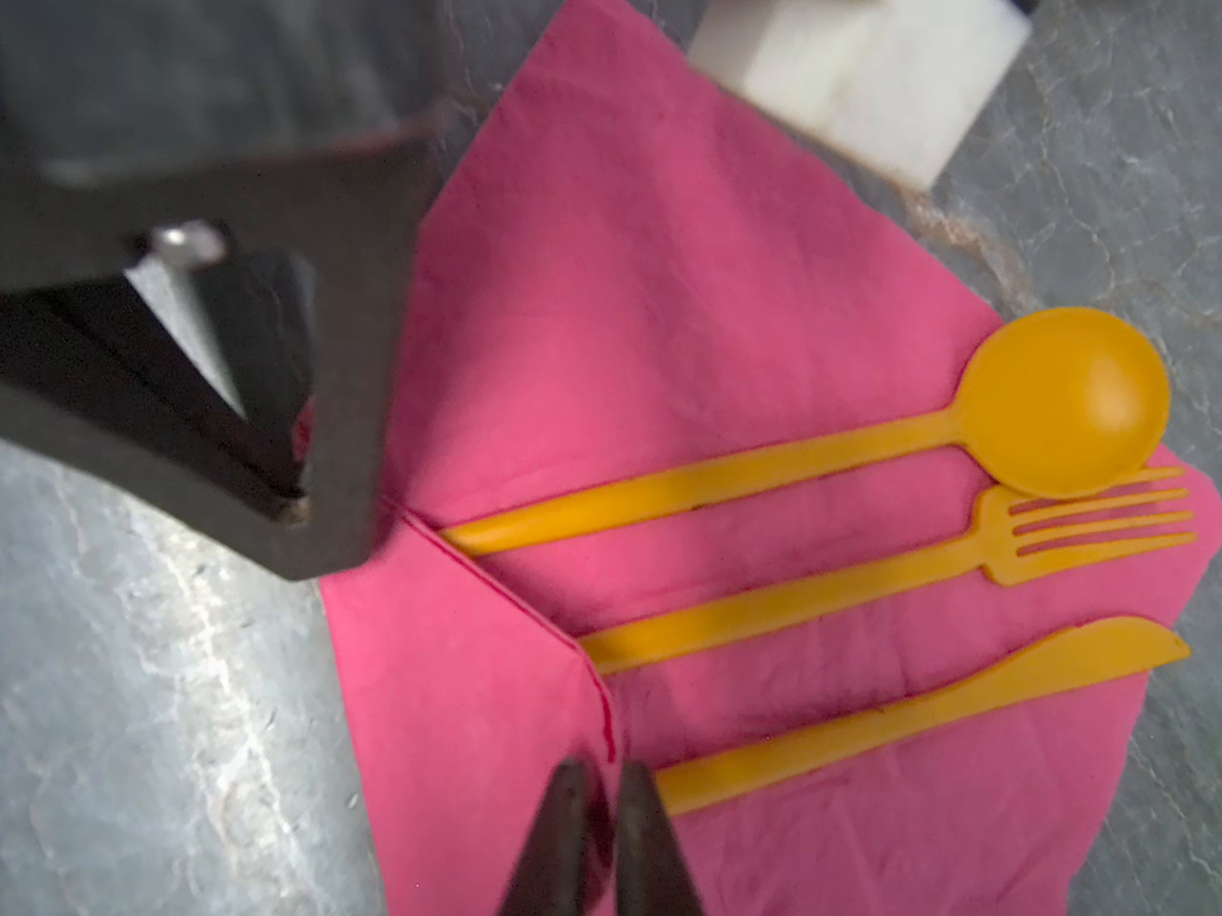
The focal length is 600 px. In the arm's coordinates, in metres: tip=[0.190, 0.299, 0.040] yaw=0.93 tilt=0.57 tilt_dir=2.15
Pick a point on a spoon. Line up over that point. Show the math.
Spoon: at (1066, 397)
Spot straight below the gripper: (564, 738)
Error right in the image ≈ 0.106 m
Error up in the image ≈ 0.065 m
Image right, in the arm's axes = (cos(yaw), sin(yaw)) = (cos(0.93), sin(0.93)) = (0.598, 0.802)
Image up, in the arm's axes = (-sin(yaw), cos(yaw)) = (-0.802, 0.598)
Move = error right * image right + error up * image up = 0.106 * (0.598, 0.802) + 0.065 * (-0.802, 0.598) = (0.011, 0.124) m
New position = tip + move = (0.190, 0.299) + (0.011, 0.124) = (0.201, 0.423) m
Length of the move = sqrt(0.011^2 + 0.124^2) = 0.124 m
Already lined up (within 0.02 m)? 0.124 >= 0.02, so no
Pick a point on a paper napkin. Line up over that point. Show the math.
Paper napkin: at (657, 313)
Spot straight below the gripper: (564, 738)
Error right in the image ≈ 0.019 m
Error up in the image ≈ 0.082 m
Image right, in the arm's axes = (cos(yaw), sin(yaw)) = (cos(0.93), sin(0.93)) = (0.598, 0.802)
Image up, in the arm's axes = (-sin(yaw), cos(yaw)) = (-0.802, 0.598)
Move = error right * image right + error up * image up = 0.019 * (0.598, 0.802) + 0.082 * (-0.802, 0.598) = (-0.054, 0.064) m
New position = tip + move = (0.190, 0.299) + (-0.054, 0.064) = (0.136, 0.363) m
Length of the move = sqrt((-0.054)^2 + 0.064^2) = 0.084 m
Already lined up (within 0.02 m)? 0.084 >= 0.02, so no
